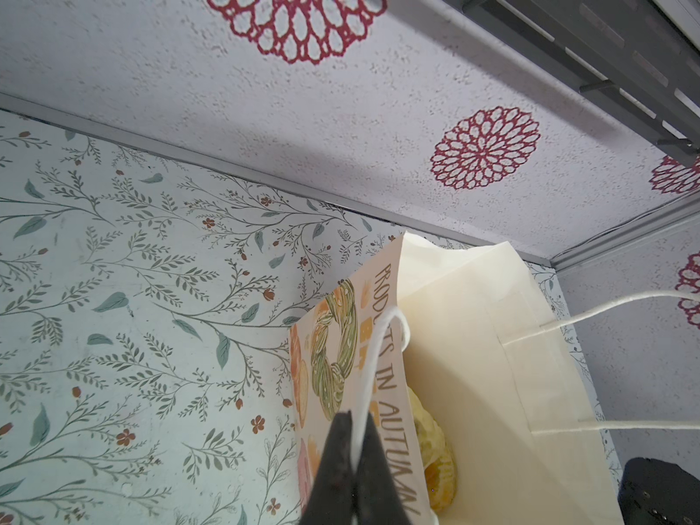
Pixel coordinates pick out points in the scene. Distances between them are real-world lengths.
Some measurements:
Tell me how far it is between pixel (103,457) and pixel (405,57).
roughly 520 millimeters
Pixel (405,57) — depth?
Approximately 359 millimeters.
is pixel (103,457) behind pixel (142,187) depth-wise
(yes/no)
no
the depth at pixel (295,298)?
Pixel (295,298) sits about 428 millimeters away.
Tell me the distance from the camera to pixel (26,240).
Estimated at 323 millimeters.
dist pixel (237,400) to pixel (26,240)?
approx 284 millimeters
In this picture, how far from the camera is pixel (237,400)?
349 millimeters from the camera.
